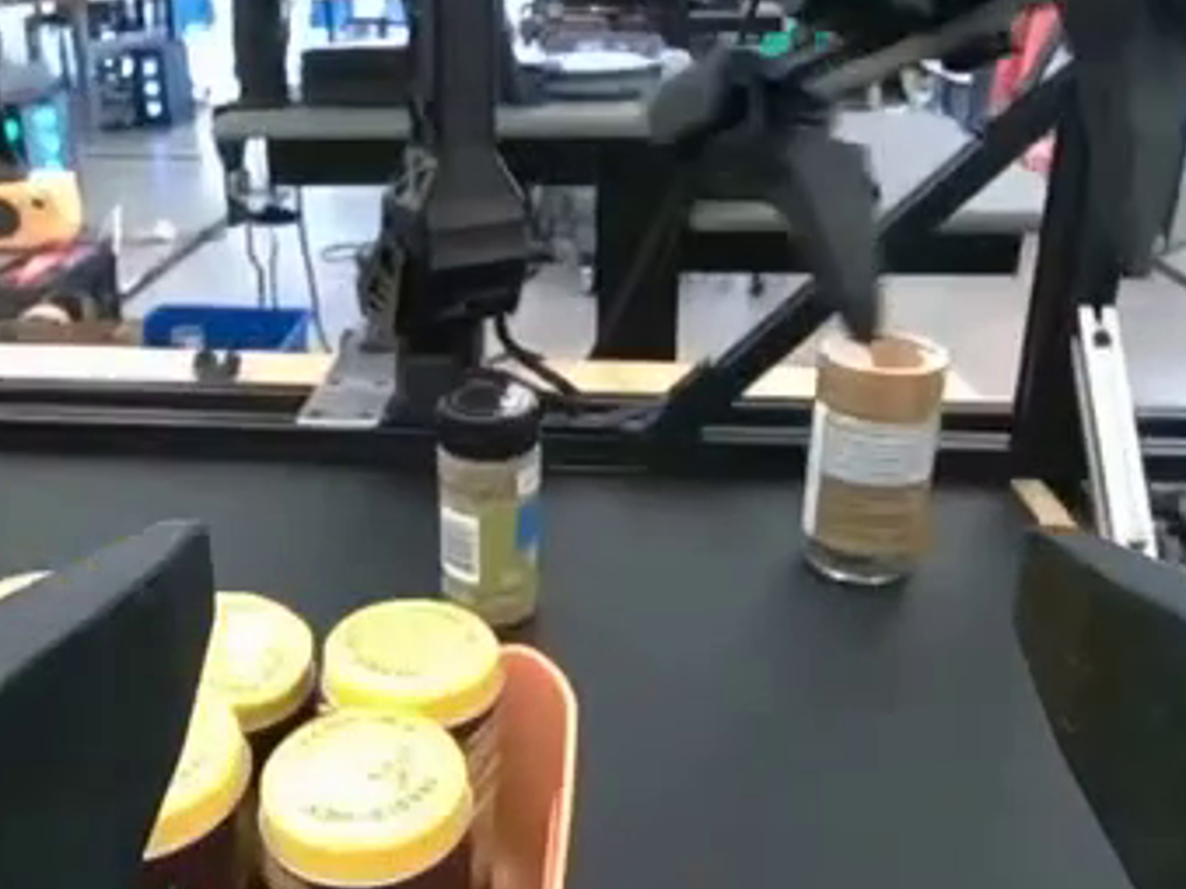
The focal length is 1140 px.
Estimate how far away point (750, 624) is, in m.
0.521
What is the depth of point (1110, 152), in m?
0.287
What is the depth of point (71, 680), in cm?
7.9
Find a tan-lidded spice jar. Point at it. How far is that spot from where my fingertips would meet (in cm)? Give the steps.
Where the fingertips would meet: at (622, 592), depth ≈ 11.0 cm
Tan-lidded spice jar: at (362, 785), depth ≈ 26.2 cm
Ahead = object depth − fingertip depth = 26.2 − 11.0 = 15.2 cm
Right of the fingertips ≈ -4.6 cm
Down from the fingertips ≈ 7.2 cm
Distance = √(ahead² + right² + down²) = √(15.2² + (-4.6)² + 7.2²) = 17.4 cm
